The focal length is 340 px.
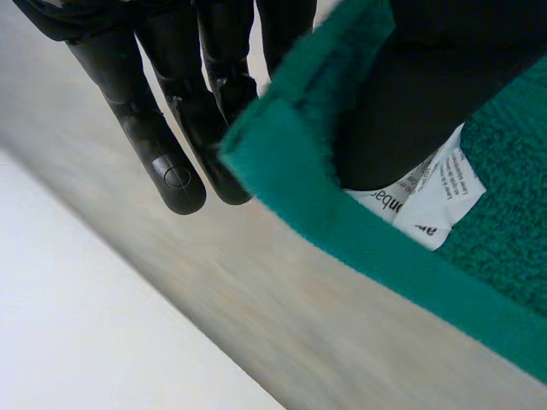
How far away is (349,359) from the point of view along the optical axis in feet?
1.61

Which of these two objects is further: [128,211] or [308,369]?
[128,211]

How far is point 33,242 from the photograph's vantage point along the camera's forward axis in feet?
2.17

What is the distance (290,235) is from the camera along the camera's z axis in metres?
0.55

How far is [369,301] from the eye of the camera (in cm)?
49.2

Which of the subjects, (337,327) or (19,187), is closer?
(337,327)

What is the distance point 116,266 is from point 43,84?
501 millimetres

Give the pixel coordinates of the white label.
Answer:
[436, 197]

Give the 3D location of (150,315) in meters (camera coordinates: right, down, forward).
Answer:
(-0.218, 0.191, 0.591)

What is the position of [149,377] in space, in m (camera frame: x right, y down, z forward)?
(-0.209, 0.287, 0.560)

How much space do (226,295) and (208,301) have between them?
36 millimetres

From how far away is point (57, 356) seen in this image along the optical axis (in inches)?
23.02

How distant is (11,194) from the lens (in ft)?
2.32

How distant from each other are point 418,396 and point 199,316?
35.7 cm

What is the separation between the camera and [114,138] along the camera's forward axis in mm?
697

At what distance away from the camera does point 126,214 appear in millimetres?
662

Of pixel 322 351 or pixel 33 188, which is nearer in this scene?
pixel 322 351

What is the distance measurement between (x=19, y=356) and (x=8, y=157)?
1.545ft
